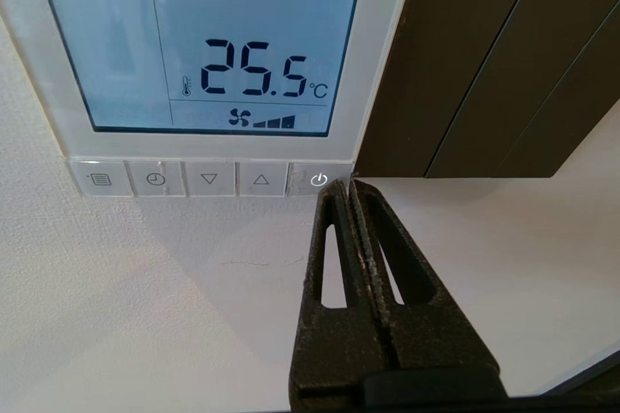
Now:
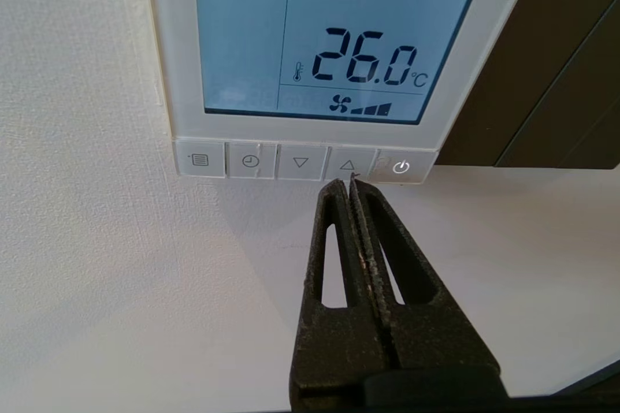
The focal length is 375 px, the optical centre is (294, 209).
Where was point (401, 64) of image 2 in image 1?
[296, 75]
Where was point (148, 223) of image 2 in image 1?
[74, 243]
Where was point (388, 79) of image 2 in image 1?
[285, 91]
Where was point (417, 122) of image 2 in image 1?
[326, 134]
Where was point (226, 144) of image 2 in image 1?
[125, 162]
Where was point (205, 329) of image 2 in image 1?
[158, 346]
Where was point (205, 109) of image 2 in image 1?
[94, 127]
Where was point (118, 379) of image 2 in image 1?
[74, 399]
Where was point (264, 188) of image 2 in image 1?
[191, 204]
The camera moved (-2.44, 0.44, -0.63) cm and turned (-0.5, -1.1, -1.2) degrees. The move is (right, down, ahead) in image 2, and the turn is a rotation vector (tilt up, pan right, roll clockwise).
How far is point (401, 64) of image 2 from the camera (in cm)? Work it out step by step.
In image 1: (296, 75)
Lens distortion: small
With the camera's turn undone = (296, 75) rotated by (0.5, 1.1, 1.2) degrees = (306, 71)
Shift in x = 306 - 401 = -95 px
Pixels from centre = 306 - 294 = 12 px
Depth = (focal length × move right - pixels from centre × move ahead) / shift = (375 × (-2.44) - 12 × (-0.63)) / (-95) = (-915 - (-7.56)) / (-95) = -907.44 / (-95) = 9.6 cm
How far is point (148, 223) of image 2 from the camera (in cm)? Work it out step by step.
In image 1: (74, 243)
Lens distortion: small
With the camera's turn undone = (74, 243) rotated by (0.5, 1.1, 1.2) degrees = (83, 235)
Shift in x = 83 - 148 = -65 px
Pixels from centre = 83 - 294 = -211 px
Depth = (focal length × move right - pixels from centre × move ahead) / shift = (375 × (-2.44) - (-211) × (-0.63)) / (-65) = (-915 - 132.93) / (-65) = -1047.93 / (-65) = 16.1 cm
